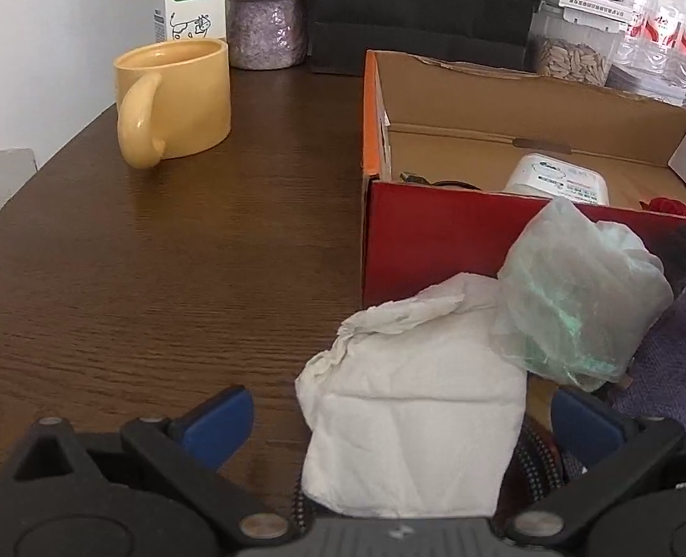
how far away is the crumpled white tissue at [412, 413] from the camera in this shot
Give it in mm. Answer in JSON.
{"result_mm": 147}

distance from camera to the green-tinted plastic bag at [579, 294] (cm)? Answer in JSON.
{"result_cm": 13.8}

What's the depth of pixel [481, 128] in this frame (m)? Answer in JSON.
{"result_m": 0.382}

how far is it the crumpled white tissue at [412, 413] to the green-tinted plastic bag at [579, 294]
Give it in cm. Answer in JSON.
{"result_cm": 6.7}

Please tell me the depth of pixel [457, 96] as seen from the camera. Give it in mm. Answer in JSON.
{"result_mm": 366}

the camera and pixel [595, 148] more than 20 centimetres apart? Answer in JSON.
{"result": true}

